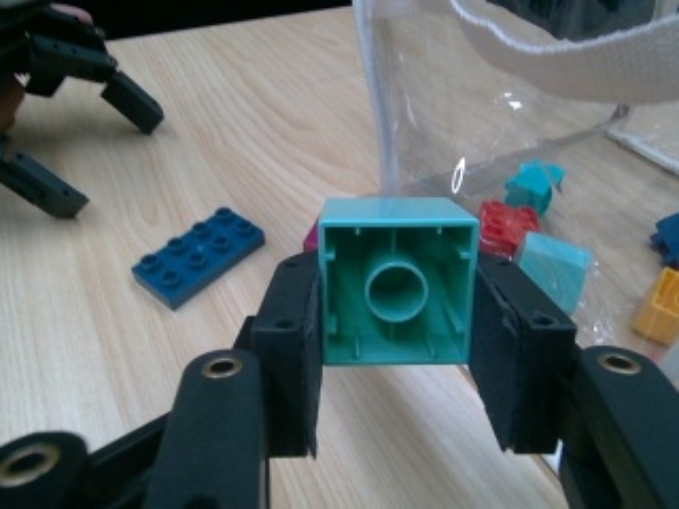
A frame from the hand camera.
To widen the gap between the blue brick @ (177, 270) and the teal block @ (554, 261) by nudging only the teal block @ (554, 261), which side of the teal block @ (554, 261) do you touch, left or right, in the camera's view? Left
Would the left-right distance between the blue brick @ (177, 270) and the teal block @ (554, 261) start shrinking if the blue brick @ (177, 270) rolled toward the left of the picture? No
